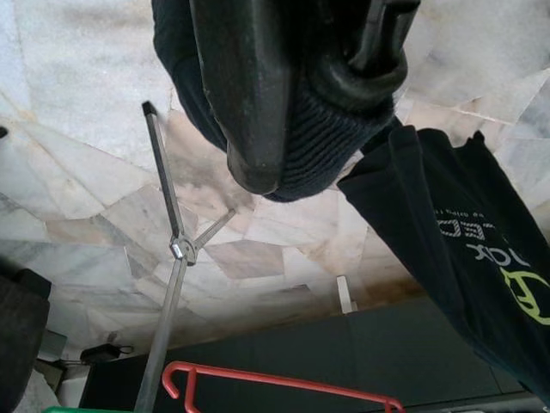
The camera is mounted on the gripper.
What's the depth to the surface at (x=46, y=83)? 0.836 metres
What's the depth to the surface at (x=73, y=51)? 0.781 metres
What's the depth to the surface at (x=485, y=279)? 0.404 metres
What's the depth to the surface at (x=449, y=215)? 0.495 metres
What's the depth to the surface at (x=384, y=84)? 0.070 metres
